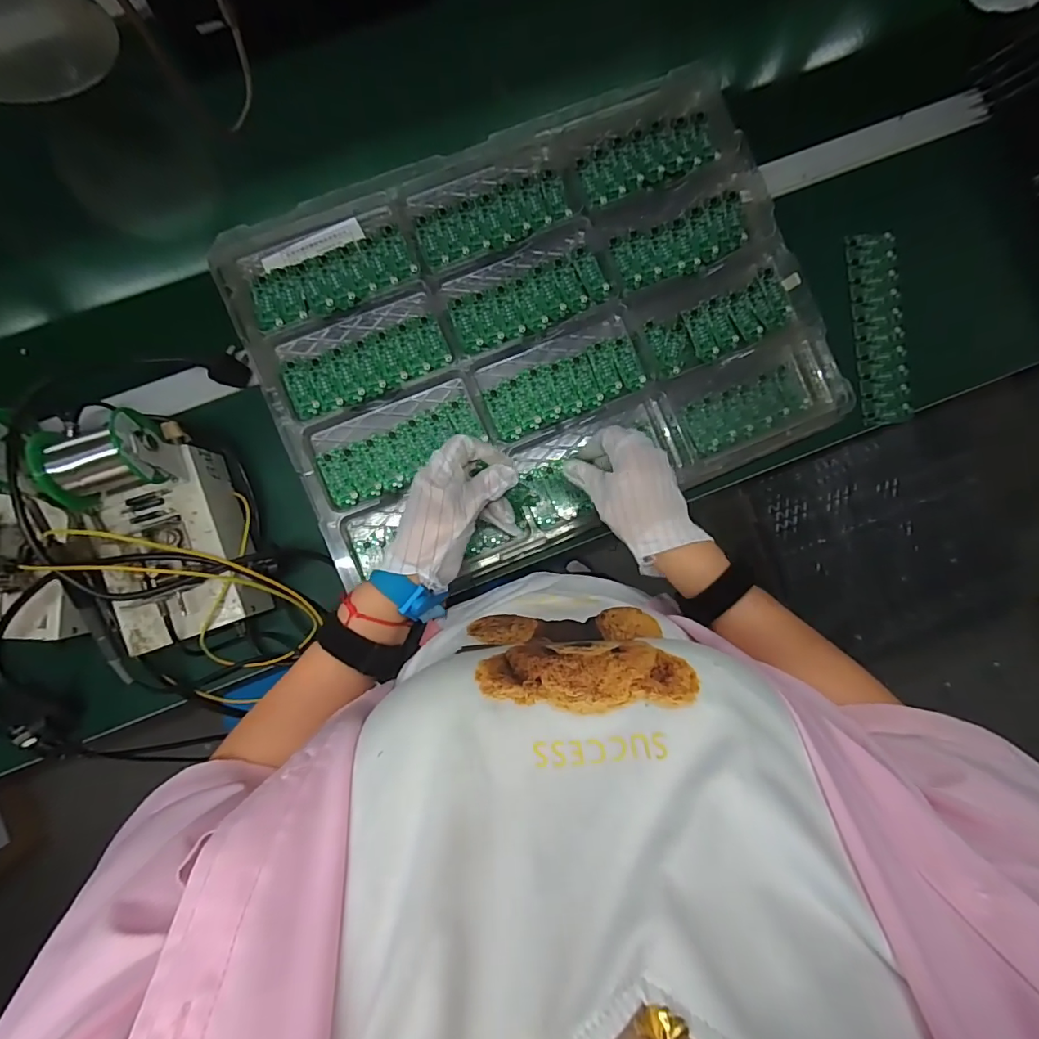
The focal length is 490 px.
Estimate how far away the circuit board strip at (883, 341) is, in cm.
57.8
